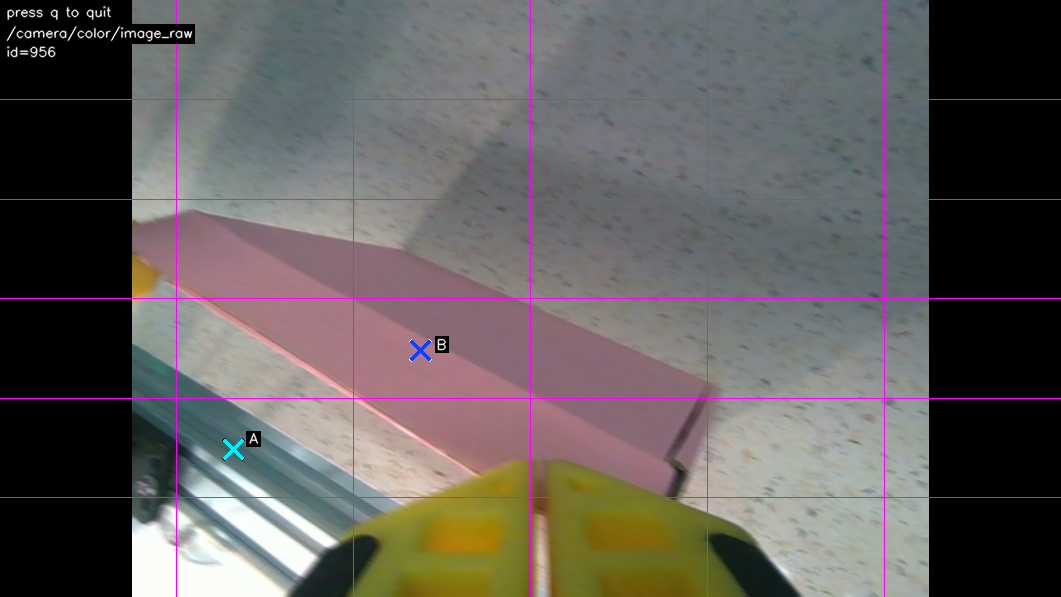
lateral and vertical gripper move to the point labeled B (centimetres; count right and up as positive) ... [-3, 0]
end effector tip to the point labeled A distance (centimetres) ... 36
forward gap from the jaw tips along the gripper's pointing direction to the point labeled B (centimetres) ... 4
